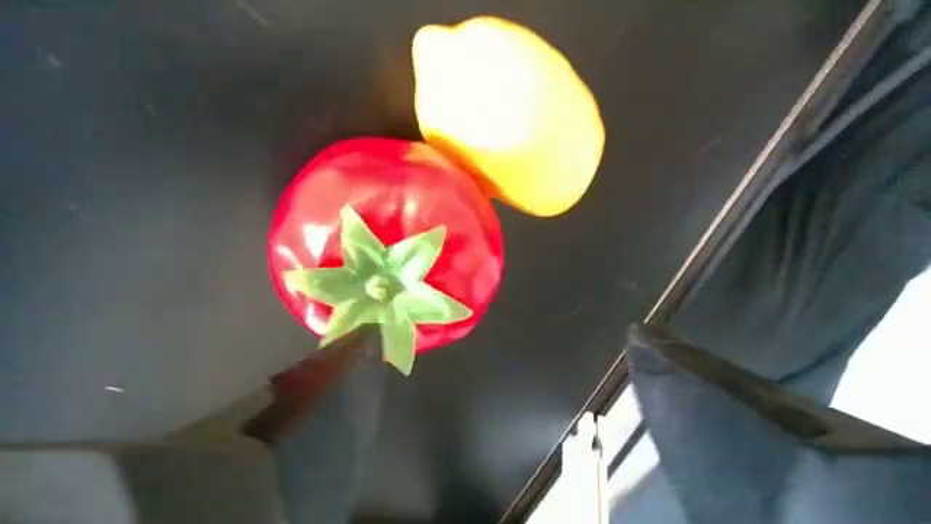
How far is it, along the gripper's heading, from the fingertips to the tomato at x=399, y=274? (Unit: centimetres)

~1.9 centimetres

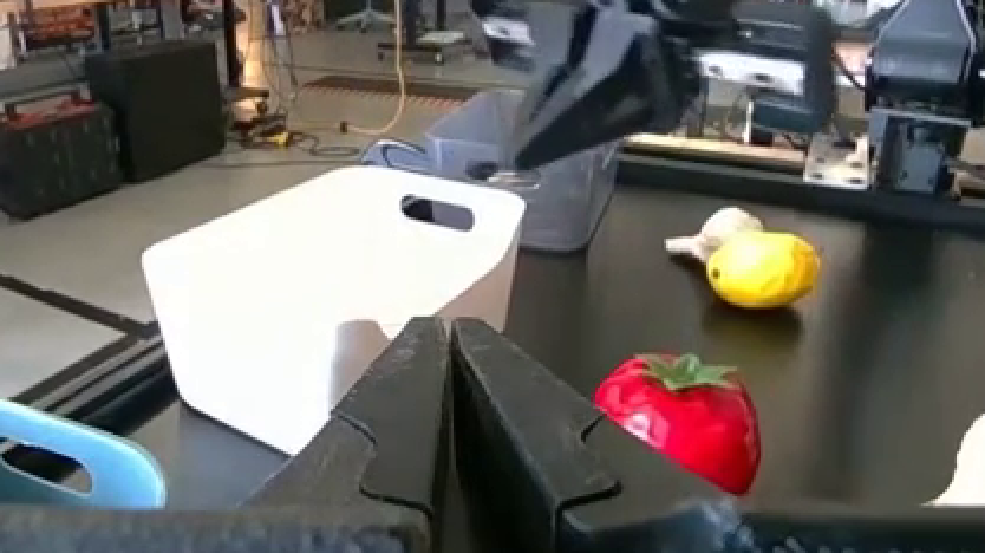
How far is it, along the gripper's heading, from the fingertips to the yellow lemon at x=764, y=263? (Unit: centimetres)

~33.8 centimetres

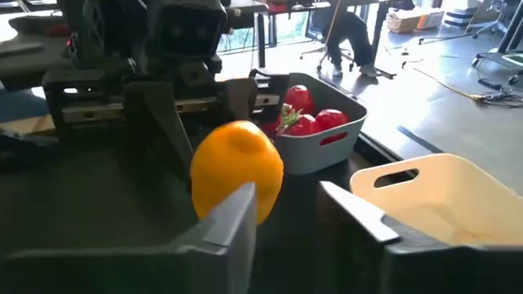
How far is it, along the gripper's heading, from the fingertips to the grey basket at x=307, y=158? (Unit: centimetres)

~23.6 centimetres

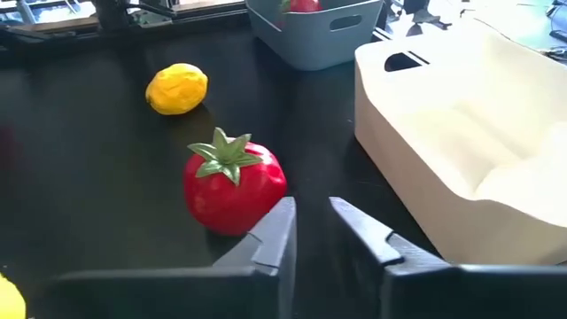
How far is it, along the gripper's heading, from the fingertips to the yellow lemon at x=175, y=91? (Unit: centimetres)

~21.0 centimetres

